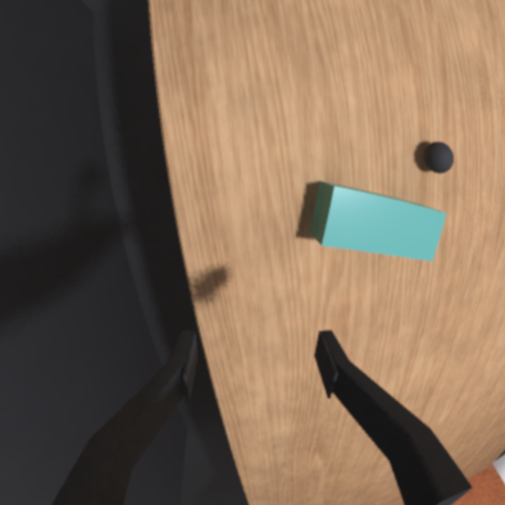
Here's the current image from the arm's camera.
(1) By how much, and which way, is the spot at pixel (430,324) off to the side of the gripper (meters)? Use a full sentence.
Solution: The lateral offset of the spot at pixel (430,324) from the gripper fingertips is 0.231 meters right.
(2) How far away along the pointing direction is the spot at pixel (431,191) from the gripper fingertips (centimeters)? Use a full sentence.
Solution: The along-axis distance from the fingertips to the spot at pixel (431,191) works out to 13.2 centimeters.
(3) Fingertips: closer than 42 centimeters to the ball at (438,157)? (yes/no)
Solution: yes
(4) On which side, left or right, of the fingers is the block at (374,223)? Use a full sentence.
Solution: To line up with the block at (374,223), the gripper must shift right.
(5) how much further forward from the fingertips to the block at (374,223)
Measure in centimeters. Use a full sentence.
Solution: Along the tool axis, the block at (374,223) sits beyond the tool tip by 9.3 centimeters.
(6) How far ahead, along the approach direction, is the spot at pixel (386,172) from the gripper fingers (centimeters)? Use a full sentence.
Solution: The along-axis distance from the fingertips to the spot at pixel (386,172) works out to 12.9 centimeters.
